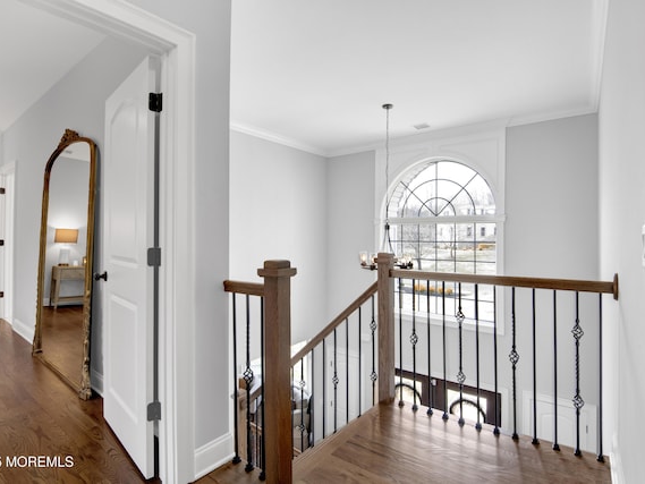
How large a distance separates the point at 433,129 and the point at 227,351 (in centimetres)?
426

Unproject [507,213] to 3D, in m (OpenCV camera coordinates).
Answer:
(2.32, -0.35, 4.66)

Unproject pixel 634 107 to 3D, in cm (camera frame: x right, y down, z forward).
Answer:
(109, -47, 129)

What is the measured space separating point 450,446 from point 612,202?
1.72 meters

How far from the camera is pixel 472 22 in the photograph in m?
2.59

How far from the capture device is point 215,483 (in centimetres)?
172

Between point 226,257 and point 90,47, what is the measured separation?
2.13 m

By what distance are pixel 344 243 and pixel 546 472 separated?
4487 millimetres

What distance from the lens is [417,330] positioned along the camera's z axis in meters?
5.36

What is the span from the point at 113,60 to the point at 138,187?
121 centimetres

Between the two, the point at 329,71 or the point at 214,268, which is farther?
the point at 329,71

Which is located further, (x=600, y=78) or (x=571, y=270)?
(x=571, y=270)

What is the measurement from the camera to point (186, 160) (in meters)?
1.72

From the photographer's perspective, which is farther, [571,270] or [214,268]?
[571,270]

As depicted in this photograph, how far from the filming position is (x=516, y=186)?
4.59 metres

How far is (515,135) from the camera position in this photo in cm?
459

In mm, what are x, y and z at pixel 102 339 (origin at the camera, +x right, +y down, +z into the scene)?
(-1505, 667, 2547)

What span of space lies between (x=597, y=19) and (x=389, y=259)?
212 centimetres

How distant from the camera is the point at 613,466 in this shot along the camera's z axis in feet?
5.84

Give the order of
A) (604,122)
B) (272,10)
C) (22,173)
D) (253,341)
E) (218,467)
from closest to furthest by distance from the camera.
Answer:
(218,467), (272,10), (604,122), (22,173), (253,341)

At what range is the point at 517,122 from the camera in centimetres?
454

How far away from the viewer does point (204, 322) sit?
1.79m

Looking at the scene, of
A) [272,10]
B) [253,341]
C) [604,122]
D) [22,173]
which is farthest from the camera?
[253,341]
